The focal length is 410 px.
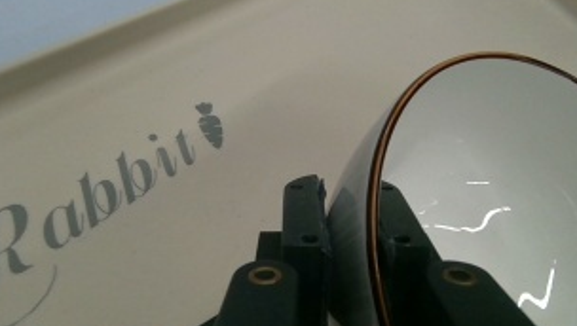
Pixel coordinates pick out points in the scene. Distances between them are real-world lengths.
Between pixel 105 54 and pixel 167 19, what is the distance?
2.9 centimetres

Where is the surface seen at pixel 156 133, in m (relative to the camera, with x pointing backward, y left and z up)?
(-0.150, 0.047, 0.010)

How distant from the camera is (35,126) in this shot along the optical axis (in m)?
0.139

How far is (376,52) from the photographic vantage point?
0.204 m

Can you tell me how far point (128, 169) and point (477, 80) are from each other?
0.364ft

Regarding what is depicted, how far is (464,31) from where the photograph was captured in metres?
0.233

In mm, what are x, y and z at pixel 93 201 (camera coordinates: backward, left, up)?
(-133, 63, -13)

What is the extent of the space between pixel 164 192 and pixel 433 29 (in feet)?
0.555

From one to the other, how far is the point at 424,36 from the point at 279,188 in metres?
0.126

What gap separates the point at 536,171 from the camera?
117mm

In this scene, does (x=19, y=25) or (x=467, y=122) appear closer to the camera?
(x=467, y=122)

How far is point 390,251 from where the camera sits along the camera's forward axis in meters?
0.066

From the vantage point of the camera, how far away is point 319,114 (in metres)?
0.176

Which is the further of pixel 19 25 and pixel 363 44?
pixel 363 44

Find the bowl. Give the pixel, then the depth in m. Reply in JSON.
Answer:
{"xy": [503, 235], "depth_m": 0.125}

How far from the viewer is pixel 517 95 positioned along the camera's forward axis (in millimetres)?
107

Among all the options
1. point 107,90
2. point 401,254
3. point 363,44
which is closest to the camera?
point 401,254

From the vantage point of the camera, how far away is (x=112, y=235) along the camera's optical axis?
0.129 metres
